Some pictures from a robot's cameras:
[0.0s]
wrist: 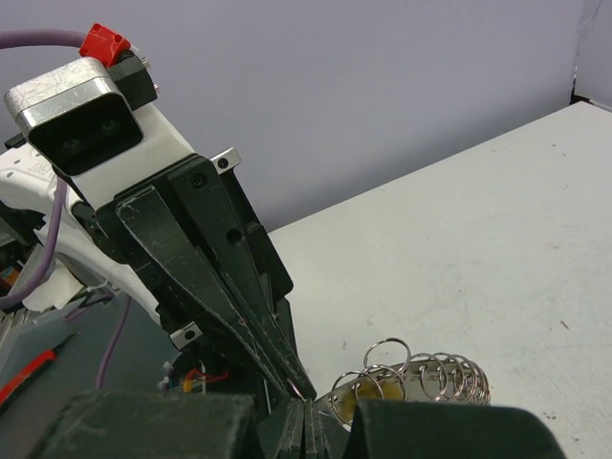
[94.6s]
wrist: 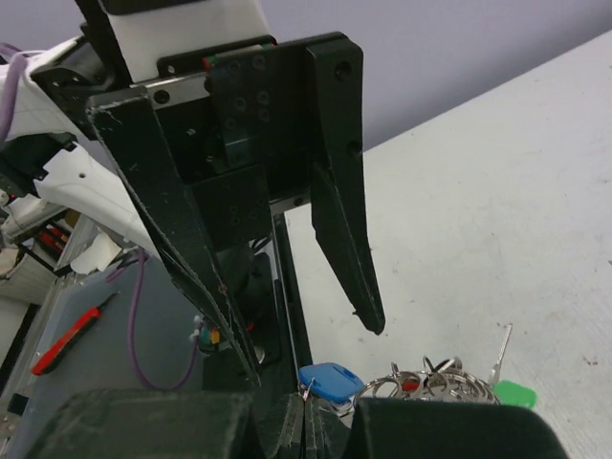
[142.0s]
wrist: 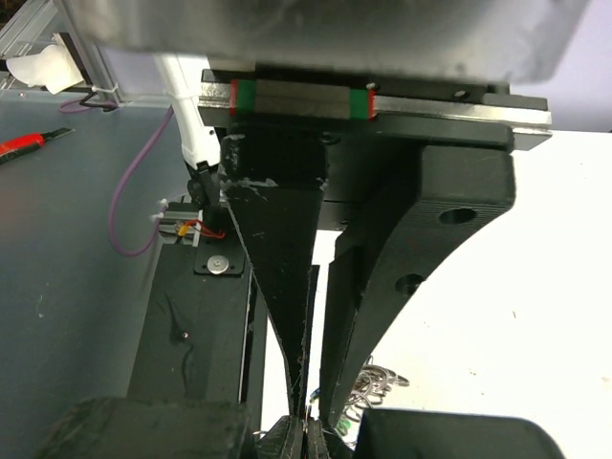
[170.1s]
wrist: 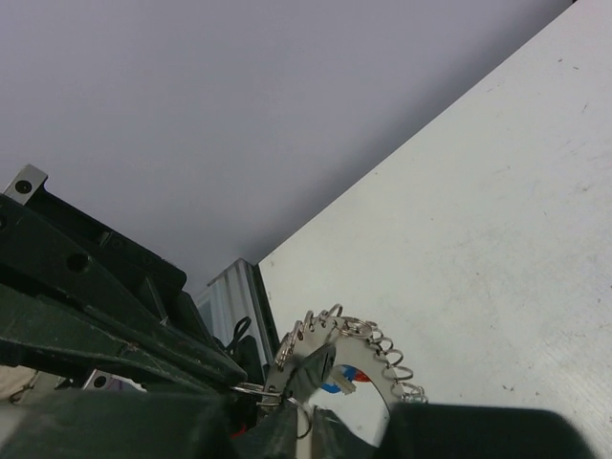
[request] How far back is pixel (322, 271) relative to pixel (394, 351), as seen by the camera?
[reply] approx. 16.4 cm
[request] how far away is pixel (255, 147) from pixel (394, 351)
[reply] approx. 38.6 cm
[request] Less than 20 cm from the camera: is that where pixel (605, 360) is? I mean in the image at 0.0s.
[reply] no
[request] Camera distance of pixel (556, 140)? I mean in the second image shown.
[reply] approx. 51.1 cm
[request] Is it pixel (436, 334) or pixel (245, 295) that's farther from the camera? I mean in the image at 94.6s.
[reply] pixel (245, 295)
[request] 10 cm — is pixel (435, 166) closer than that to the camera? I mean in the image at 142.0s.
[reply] yes
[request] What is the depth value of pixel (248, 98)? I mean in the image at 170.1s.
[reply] approx. 57.3 cm
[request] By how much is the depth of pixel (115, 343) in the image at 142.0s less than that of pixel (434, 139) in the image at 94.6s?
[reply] 16.2 cm
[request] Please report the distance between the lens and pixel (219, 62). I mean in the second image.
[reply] approx. 13.9 cm
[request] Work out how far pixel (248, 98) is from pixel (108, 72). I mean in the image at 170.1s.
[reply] approx. 19.2 cm
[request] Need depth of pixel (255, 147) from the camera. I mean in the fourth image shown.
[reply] approx. 62.2 cm
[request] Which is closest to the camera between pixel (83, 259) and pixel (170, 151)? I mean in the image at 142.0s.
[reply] pixel (83, 259)
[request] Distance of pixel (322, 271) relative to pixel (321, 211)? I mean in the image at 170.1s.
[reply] approx. 13.1 cm
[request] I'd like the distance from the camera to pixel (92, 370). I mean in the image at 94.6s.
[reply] approx. 62.9 cm
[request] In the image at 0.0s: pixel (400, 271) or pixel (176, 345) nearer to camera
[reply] pixel (176, 345)
